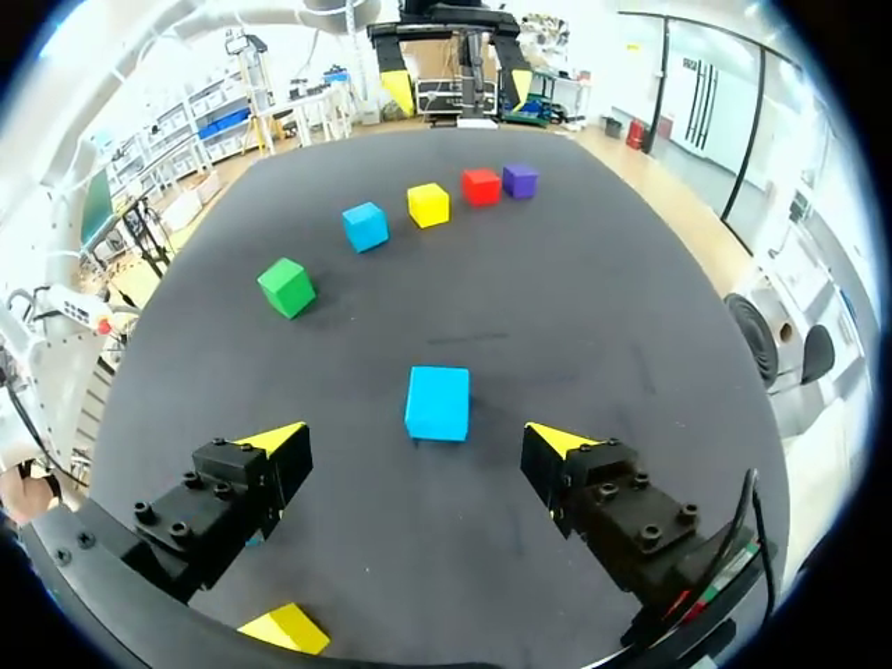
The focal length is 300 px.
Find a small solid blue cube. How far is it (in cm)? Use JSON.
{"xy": [438, 403], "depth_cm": 13.6}
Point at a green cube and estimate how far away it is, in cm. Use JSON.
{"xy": [286, 285], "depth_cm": 19.4}
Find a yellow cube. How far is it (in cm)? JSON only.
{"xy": [428, 201], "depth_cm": 25.5}
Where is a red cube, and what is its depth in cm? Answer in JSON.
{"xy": [481, 184], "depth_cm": 27.7}
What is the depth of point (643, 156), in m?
2.675
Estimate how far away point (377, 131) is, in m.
2.944
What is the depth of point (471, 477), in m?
0.139
